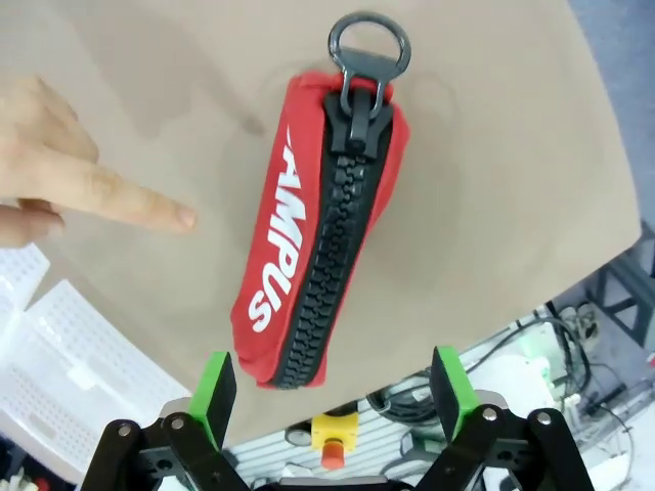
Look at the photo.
Of the point at (519, 177) and the point at (234, 47), the more distant from the viewpoint is the point at (519, 177).
Of the point at (312, 398) and the point at (63, 77), the more distant from the viewpoint is the point at (312, 398).
Of the point at (596, 113) and the point at (108, 294), the more distant from the viewpoint is the point at (108, 294).
From the viewpoint of this photo, the point at (614, 248) is twenty-eight centimetres away.
